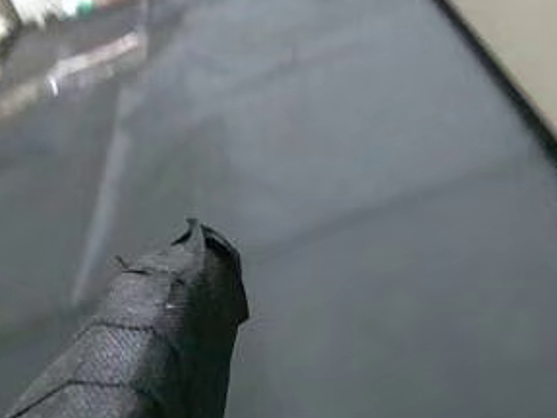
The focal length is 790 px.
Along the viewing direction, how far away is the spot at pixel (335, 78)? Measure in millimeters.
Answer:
455 mm
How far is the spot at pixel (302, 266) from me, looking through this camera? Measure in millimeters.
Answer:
307 mm
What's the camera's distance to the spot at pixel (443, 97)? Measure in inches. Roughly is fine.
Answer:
15 in
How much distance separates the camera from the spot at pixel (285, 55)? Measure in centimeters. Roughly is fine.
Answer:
51 cm
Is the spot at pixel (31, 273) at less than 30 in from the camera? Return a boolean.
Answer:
true
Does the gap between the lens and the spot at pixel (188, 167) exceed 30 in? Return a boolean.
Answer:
false
